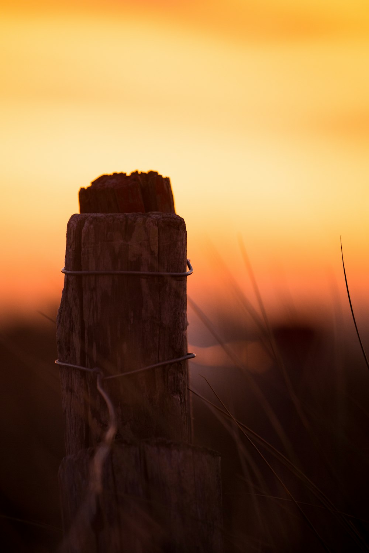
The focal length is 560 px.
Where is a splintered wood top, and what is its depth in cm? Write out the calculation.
Pixel: (128, 194)
Edges: (79, 196), (171, 192)
Size in pixels = sqrt((171 - 79)**2 + (196 - 192)**2) = 92 px
Real size ~ 8.0 cm
Depth = focal length * real size / size in pixels = 560 * 8.0 / 92 = 48.7 cm
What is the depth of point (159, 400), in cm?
43.9
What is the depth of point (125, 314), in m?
0.437
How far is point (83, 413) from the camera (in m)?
0.441
